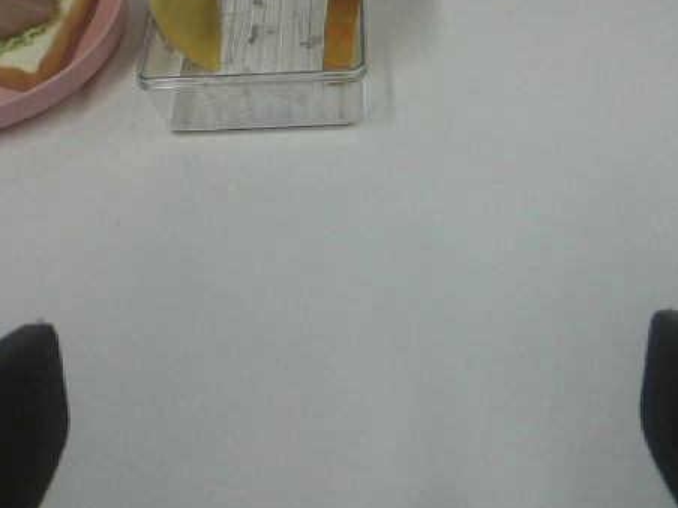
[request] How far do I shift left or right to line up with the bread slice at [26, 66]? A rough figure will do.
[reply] Left 20 centimeters
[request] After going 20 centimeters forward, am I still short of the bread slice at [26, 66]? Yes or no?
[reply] Yes
